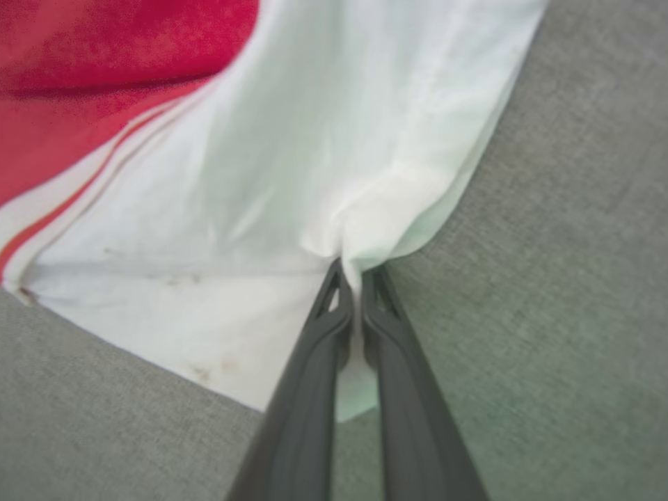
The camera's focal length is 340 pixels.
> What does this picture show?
It shows white and red fabric lying on a plain grey surface, with two dark gripper fingers pinching a fold of the white part.
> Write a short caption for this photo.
A gripper pinches a piece of white and red cloth on a grey surface.
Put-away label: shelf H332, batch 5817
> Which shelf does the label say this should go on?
The label says it should go on shelf H332.
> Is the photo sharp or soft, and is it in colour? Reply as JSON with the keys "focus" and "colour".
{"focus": "soft", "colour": true}
> How far does the point at pixel (298,173) lie from the point of view of this shot? Answer in cm.
9.6 cm
